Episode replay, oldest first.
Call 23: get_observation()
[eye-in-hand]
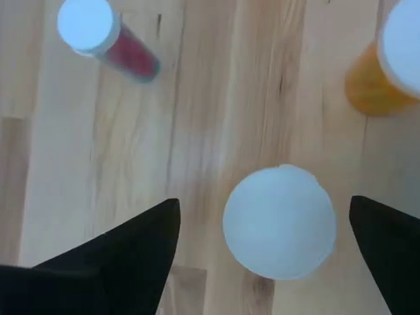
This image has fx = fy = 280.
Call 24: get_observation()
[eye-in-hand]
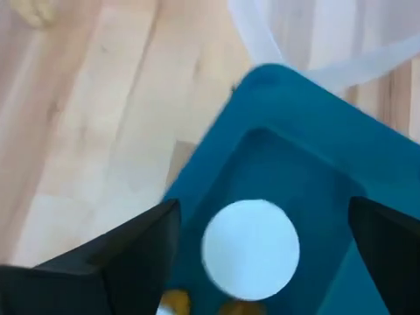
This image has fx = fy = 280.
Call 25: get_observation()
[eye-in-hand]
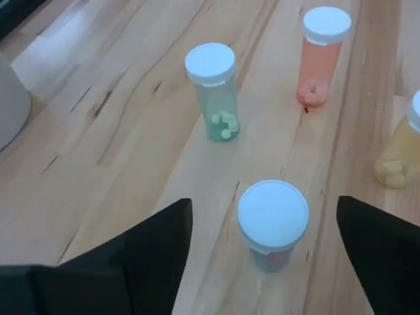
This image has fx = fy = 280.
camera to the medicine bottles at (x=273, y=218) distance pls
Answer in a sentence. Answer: That's 10.0 cm.
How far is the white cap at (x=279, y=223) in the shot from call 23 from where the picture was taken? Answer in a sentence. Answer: It's about 10.9 cm away.
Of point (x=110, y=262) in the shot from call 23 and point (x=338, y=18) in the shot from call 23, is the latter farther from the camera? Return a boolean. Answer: True
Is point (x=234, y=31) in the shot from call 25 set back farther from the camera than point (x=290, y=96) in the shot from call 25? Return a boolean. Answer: True
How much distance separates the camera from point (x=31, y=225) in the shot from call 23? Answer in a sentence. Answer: It's 20.7 cm away.
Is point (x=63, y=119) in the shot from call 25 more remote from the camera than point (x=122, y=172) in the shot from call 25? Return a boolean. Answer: True
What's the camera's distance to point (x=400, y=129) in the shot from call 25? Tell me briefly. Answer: 13.0 cm from the camera.
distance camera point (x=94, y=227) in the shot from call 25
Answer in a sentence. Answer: I'd estimate 17.9 cm.
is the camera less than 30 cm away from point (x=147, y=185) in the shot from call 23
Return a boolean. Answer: True
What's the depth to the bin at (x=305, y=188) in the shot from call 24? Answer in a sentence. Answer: It's about 20.3 cm away.
